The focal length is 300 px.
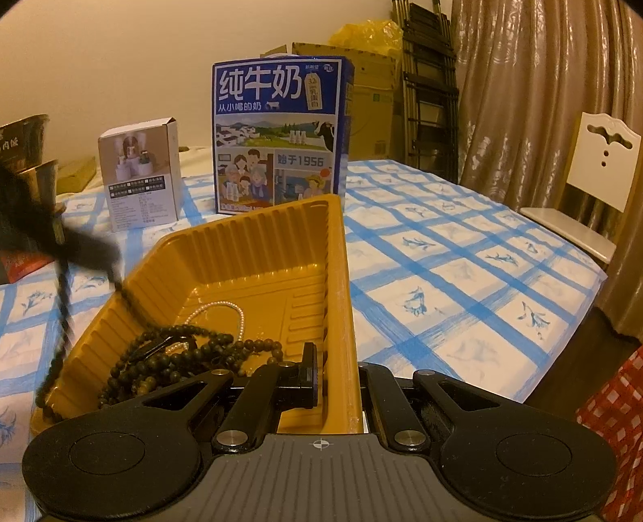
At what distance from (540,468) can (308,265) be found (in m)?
0.268

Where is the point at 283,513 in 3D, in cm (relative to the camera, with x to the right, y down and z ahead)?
(-0.6, 3.9, 3.4)

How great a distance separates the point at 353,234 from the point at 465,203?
15.49 inches

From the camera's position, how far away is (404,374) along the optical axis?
239 mm

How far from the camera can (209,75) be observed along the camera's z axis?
1.077 metres

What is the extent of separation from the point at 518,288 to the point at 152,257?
0.456 metres

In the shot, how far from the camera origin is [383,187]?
2.455ft

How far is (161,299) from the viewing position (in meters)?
0.250

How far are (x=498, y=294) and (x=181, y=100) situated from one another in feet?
4.345

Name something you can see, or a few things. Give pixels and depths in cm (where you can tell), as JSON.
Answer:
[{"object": "white chair", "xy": [601, 168]}, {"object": "yellow ribbed plastic tray", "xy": [240, 219], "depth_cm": 28.1}, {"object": "small white box", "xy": [139, 176], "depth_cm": 44.6}, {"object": "small pearl bracelet", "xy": [224, 310]}, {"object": "long dark wooden bead necklace", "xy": [179, 354]}, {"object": "tall blue milk carton", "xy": [281, 135], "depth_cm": 45.4}]

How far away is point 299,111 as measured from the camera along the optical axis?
42.9 centimetres

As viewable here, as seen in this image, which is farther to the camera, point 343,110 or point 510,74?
point 510,74

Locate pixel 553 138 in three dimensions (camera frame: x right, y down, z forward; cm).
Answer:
(115.9, -63.6, 109.5)

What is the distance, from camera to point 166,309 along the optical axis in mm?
252

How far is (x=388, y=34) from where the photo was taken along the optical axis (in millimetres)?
1095

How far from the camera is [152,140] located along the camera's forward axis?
0.427 metres

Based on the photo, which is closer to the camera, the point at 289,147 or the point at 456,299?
the point at 456,299

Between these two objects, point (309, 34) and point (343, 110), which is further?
point (309, 34)
